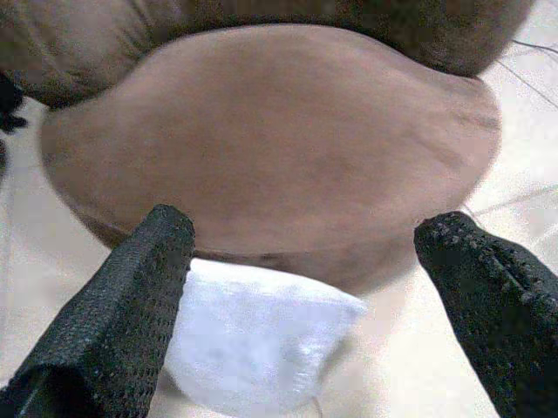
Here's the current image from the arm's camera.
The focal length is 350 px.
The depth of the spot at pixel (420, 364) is 74.5 cm.
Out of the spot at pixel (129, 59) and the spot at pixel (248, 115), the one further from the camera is the spot at pixel (129, 59).
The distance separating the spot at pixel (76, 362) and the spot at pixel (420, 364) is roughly 82.4 cm.
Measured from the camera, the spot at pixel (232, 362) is 39.4 cm away.
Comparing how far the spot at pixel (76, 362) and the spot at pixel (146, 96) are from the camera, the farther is the spot at pixel (146, 96).
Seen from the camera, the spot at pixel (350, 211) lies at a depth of 47.8 cm.
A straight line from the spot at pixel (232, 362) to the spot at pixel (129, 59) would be 56.1 cm long.
